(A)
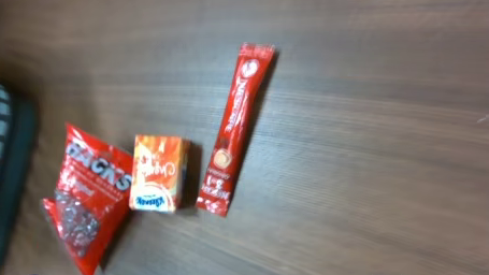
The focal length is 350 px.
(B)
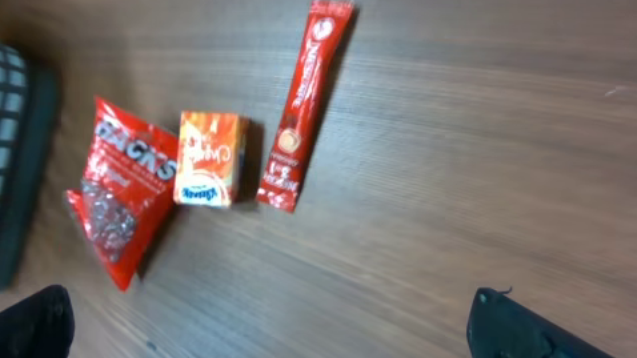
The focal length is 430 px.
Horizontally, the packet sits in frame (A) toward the left.
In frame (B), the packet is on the left.
